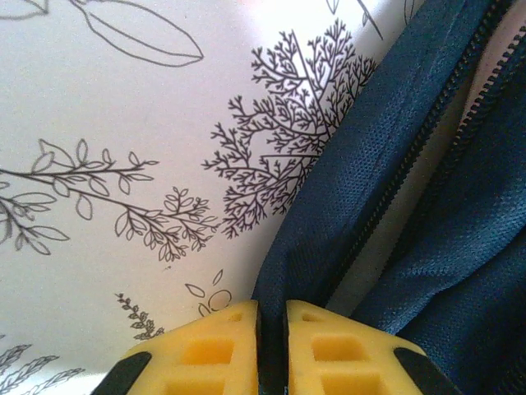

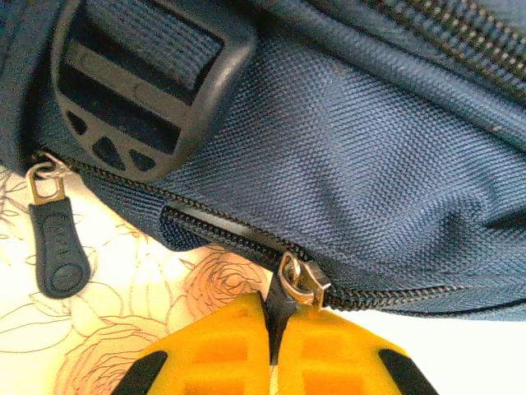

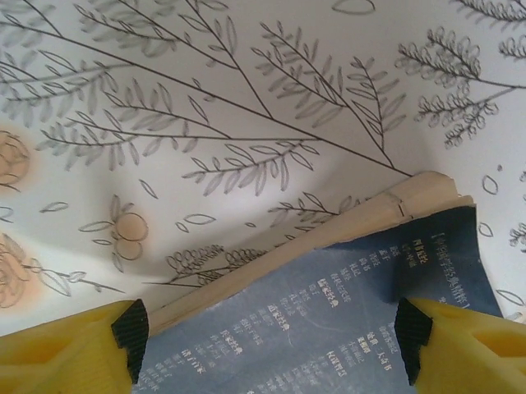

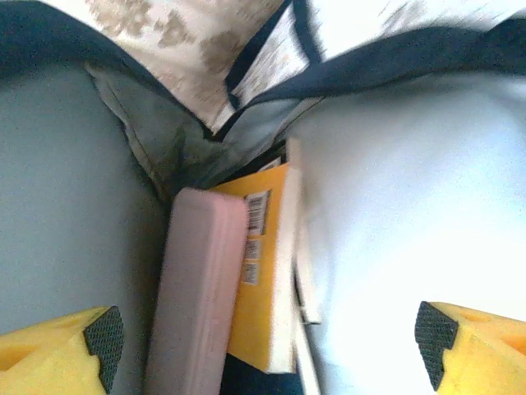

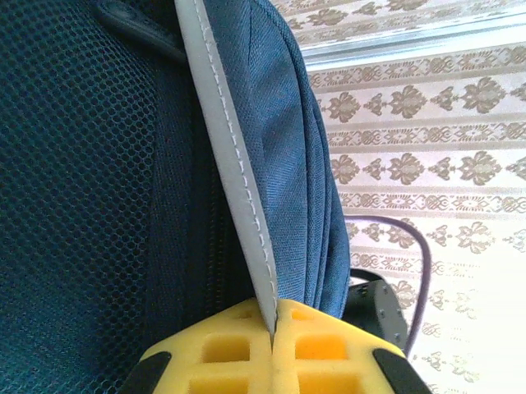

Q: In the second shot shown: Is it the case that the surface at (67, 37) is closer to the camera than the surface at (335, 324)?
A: Yes
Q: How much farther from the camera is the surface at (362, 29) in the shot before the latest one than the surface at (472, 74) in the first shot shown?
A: 7 in
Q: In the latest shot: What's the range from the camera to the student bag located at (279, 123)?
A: 5 in
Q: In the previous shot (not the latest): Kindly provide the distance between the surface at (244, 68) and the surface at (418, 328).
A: 16 in
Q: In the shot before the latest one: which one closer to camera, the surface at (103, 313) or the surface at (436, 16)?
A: The surface at (103, 313)
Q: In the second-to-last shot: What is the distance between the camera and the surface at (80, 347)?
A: 3 in
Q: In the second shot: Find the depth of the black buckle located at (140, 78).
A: 2 in
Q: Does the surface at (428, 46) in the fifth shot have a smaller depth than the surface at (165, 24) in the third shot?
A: No
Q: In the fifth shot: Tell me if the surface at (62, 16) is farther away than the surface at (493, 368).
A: No
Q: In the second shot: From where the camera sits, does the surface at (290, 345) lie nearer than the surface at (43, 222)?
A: Yes
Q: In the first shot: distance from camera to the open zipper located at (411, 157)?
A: 4 in
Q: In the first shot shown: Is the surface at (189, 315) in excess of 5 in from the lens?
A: No
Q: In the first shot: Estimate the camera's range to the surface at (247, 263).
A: 4 in
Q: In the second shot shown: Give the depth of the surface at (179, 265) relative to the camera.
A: 4 in
